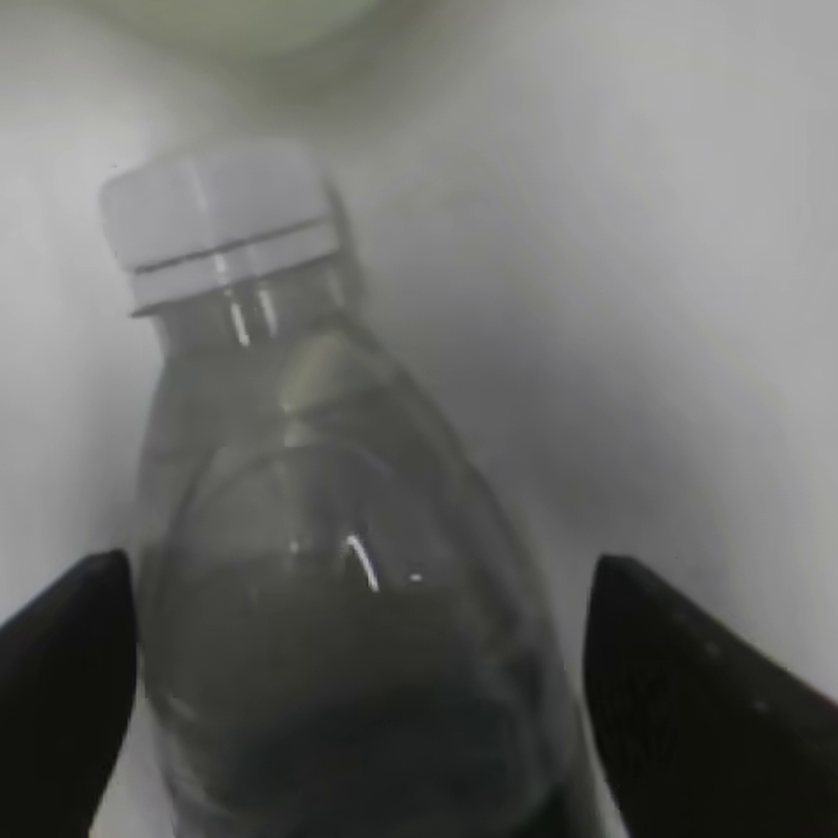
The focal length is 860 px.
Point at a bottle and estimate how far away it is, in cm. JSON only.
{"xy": [353, 676], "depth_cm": 13.2}
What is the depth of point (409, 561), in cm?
13.8
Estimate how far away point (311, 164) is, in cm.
14.8
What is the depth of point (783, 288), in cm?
15.8
